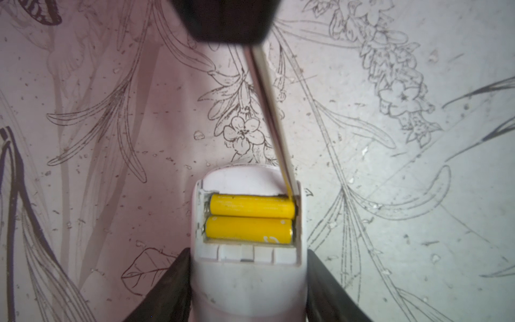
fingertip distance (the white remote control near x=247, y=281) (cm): 1.8
